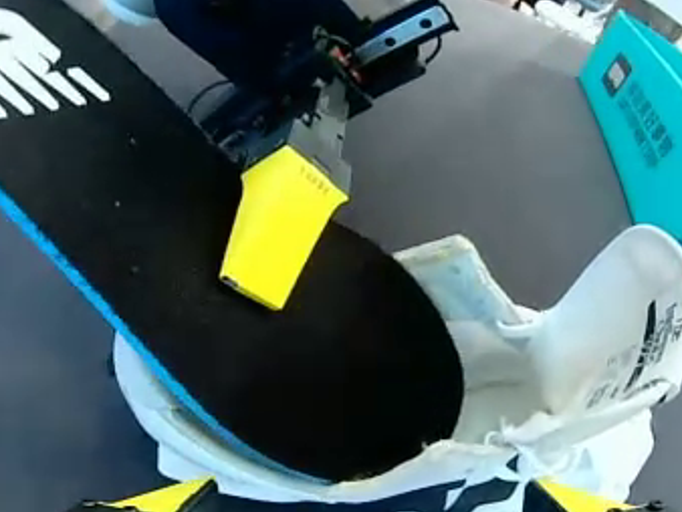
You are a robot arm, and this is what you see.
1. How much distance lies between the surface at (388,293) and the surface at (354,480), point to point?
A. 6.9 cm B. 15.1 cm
A. 6.9 cm
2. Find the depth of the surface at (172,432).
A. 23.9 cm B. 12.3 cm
B. 12.3 cm
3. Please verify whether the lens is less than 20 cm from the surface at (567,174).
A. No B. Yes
A. No
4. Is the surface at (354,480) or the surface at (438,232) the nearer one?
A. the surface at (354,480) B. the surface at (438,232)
A. the surface at (354,480)
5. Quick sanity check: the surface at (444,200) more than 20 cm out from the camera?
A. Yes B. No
A. Yes
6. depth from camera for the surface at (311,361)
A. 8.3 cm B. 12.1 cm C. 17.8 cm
B. 12.1 cm
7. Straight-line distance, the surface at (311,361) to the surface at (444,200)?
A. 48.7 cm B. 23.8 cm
B. 23.8 cm
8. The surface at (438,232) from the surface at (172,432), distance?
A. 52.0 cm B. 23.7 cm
B. 23.7 cm
